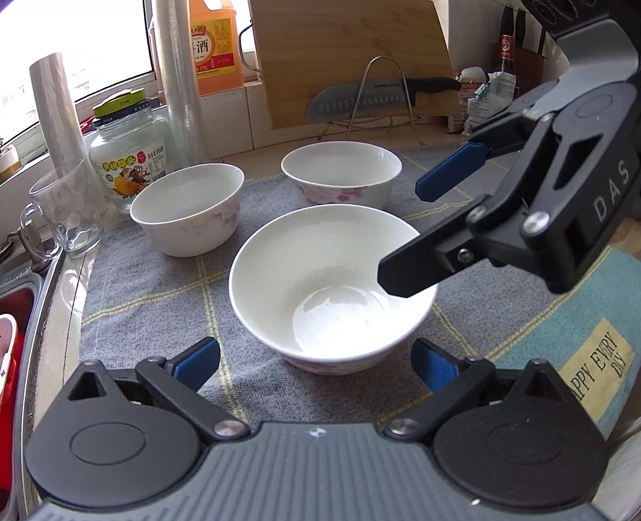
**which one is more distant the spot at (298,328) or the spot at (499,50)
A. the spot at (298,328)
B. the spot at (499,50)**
B.

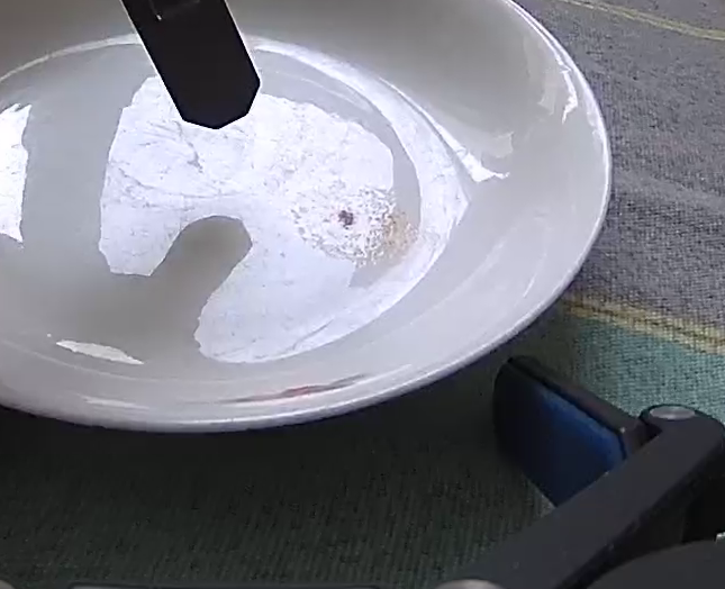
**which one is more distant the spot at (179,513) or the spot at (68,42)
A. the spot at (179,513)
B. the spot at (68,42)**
B.

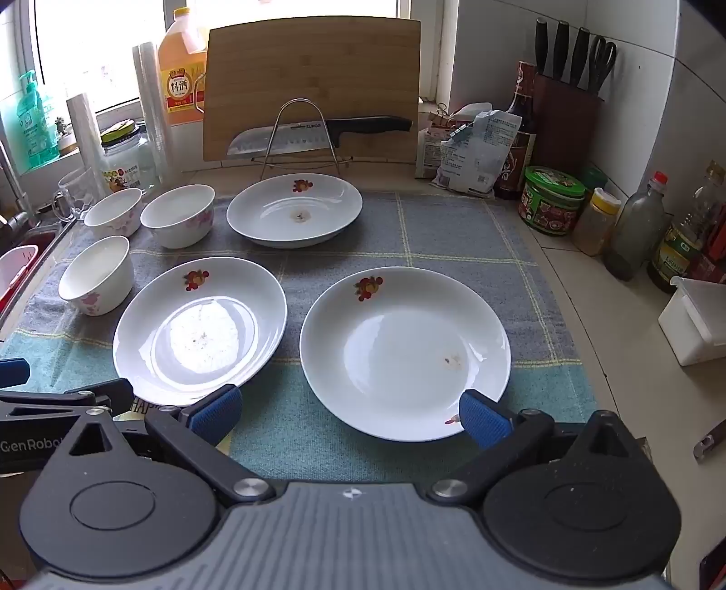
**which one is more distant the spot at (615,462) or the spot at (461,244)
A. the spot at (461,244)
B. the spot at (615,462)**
A.

